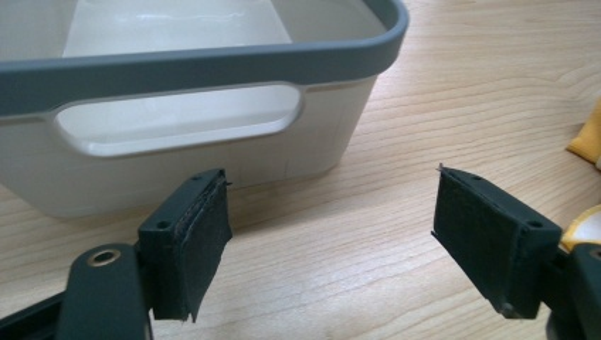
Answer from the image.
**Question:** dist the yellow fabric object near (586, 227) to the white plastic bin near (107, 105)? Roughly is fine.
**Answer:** It's about 0.31 m.

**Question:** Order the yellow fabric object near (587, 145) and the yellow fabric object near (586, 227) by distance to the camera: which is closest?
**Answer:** Going with the yellow fabric object near (586, 227).

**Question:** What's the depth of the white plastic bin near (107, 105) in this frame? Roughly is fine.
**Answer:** Looks like 0.20 m.

